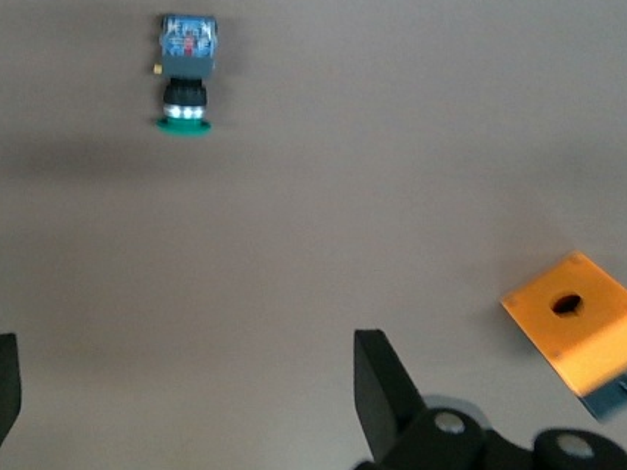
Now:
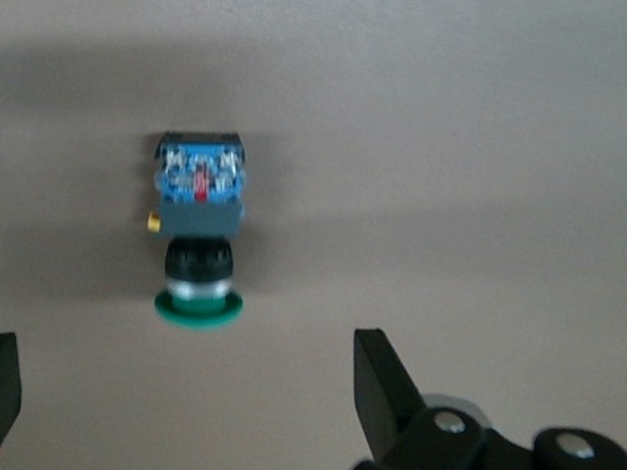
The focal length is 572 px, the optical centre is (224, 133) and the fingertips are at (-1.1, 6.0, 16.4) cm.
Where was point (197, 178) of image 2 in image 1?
[186, 40]
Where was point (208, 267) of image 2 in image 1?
[191, 96]
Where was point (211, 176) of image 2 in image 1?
[195, 39]
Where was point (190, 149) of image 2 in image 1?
[182, 21]
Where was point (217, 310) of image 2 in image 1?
[195, 126]
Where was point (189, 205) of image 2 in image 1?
[180, 57]
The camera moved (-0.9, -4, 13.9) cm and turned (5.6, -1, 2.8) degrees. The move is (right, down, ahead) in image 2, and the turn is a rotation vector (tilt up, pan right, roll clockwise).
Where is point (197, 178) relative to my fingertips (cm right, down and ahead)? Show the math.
In image 1: (186, 40)
Lens distortion: small
With the camera's turn undone = (186, 40) rotated by (-5.6, 1, -2.8) degrees = (193, 98)
Disparity in y = 98 − 178 = -80 px
Pixels from centre = 98 − 133 = -35 px
Depth = (focal length × move down − pixels from centre × move ahead) ÷ disparity = (572 × (-4) − (-35) × 13.9) ÷ (-80) = (-2288 − (-486.5)) ÷ (-80) = -1801.5 ÷ (-80) = 22.5 cm
Right of the camera = (x − centre x) × depth ÷ focal length = (197 − 224) × 22.5 ÷ 572 = -1.1 cm
Down from the camera = (y − centre y) × depth ÷ focal length = (178 − 133) × 22.5 ÷ 572 = 1.8 cm
From the fingertips = (right, down, depth) − fingertips = (-1.1, 1.8, 22.5) − (-1.1, 6.0, 16.4) = (0.0, -4.2, 6.1) cm
Between the fingers? no
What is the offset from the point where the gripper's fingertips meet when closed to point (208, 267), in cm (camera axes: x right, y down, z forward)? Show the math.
In image 1: (191, 96)
Lens distortion: small
With the camera's turn undone = (191, 96) rotated by (-5.6, 1, -2.8) degrees = (201, 153)
Disparity in y = 153 − 267 = -114 px
Pixels from centre = 153 − 133 = 20 px
Depth = (focal length × move down − pixels from centre × move ahead) ÷ disparity = (572 × (-4) − 20 × 13.9) ÷ (-114) = (-2288 − 278) ÷ (-114) = -2566 ÷ (-114) = 22.5 cm
Right of the camera = (x − centre x) × depth ÷ focal length = (208 − 224) × 22.5 ÷ 572 = -0.6 cm
Down from the camera = (y − centre y) × depth ÷ focal length = (267 − 133) × 22.5 ÷ 572 = 5.3 cm
From the fingertips = (right, down, depth) − fingertips = (-0.6, 5.3, 22.5) − (-1.1, 6.0, 16.4) = (0.5, -0.7, 6.1) cm
Between the fingers? no
